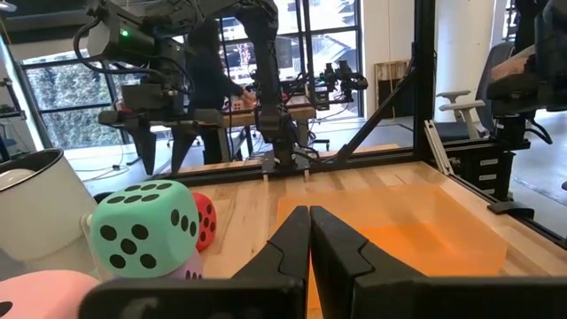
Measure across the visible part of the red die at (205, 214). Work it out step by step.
True size ≈ 8.3 cm
Endpoints: (204, 196), (207, 247)
Size in pixels = √((207 − 204)² + (247 − 196)²) = 51 px
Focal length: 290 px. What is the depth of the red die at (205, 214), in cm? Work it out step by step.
Distance from the camera = focal length × true size / size in pixels = 290 × 8.3 / 51 = 47.2 cm
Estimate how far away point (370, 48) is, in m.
4.244
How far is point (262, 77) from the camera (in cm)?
67.5
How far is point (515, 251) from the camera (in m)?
0.385
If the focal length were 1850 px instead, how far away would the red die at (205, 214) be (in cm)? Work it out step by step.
Distance from the camera = focal length × true size / size in pixels = 1850 × 8.3 / 51 = 301.1 cm
